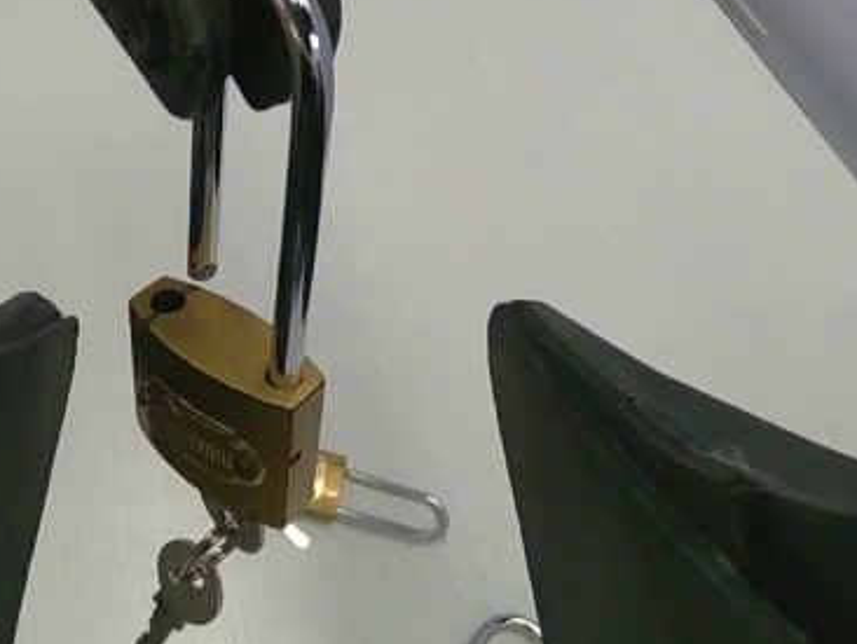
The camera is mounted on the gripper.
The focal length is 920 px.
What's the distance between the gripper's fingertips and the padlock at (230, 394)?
About 2.8 cm
